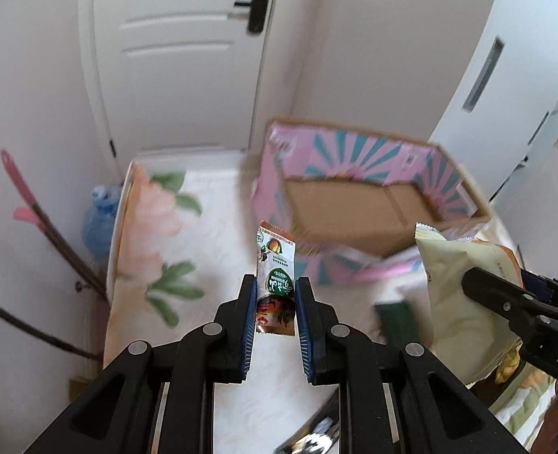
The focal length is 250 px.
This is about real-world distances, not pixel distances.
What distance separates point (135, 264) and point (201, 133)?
1.060m

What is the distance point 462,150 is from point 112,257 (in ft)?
2.443

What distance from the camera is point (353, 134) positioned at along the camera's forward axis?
31.6cm

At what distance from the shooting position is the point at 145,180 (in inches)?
11.99

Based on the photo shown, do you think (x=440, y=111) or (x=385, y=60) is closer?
(x=440, y=111)

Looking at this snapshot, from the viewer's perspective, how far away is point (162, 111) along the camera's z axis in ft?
3.194

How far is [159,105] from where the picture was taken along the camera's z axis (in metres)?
0.942

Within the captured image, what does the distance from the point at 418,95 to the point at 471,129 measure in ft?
0.553

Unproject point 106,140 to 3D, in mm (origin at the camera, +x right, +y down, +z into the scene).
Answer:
(-870, -431, 963)

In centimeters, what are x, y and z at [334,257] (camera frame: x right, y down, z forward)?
(5.1, 2.8, 21.9)

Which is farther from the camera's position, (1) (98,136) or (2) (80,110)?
(1) (98,136)

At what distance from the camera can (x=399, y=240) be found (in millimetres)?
219

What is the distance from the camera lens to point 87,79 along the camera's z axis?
67.8 centimetres

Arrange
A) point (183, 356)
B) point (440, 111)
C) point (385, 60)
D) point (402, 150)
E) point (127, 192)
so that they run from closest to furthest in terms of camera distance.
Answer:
1. point (183, 356)
2. point (127, 192)
3. point (402, 150)
4. point (440, 111)
5. point (385, 60)

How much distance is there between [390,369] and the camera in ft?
0.204

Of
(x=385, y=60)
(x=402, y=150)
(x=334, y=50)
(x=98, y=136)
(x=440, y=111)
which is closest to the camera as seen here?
(x=402, y=150)

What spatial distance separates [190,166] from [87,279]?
0.451 metres

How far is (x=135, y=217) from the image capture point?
27.3 cm

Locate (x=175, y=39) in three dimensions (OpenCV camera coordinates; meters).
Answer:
(-0.418, -0.753, 0.716)

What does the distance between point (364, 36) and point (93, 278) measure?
1.007 m

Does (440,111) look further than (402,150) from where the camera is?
Yes

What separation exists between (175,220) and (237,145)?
1.072m

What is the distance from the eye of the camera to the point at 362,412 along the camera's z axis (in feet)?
0.142
